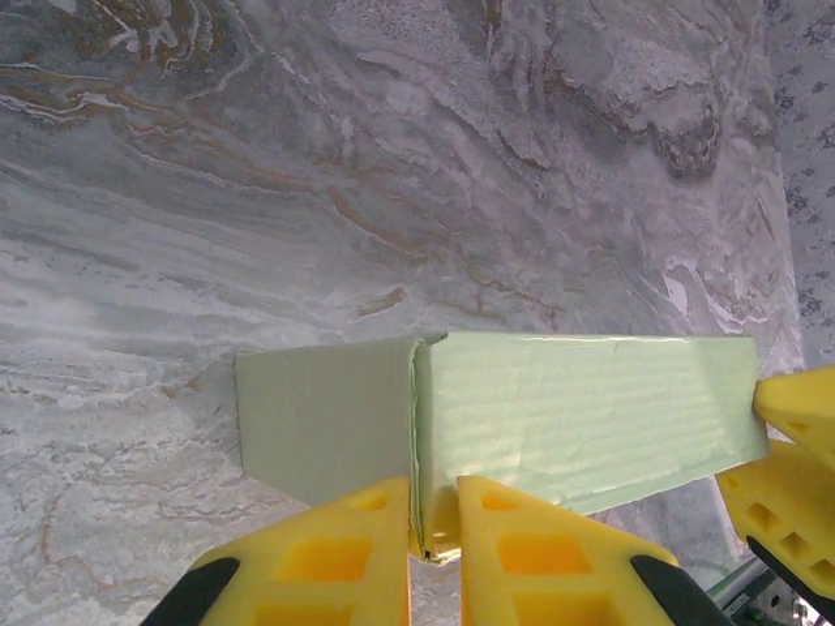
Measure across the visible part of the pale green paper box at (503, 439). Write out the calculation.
Physical span ≈ 16.7 cm
Opposite edges: (244, 467), (752, 413)
Span in pixels = √((752 - 244)² + (467 - 413)²) = 511 px
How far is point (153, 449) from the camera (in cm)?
15.4
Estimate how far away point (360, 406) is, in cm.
11.0
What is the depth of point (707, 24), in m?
0.421
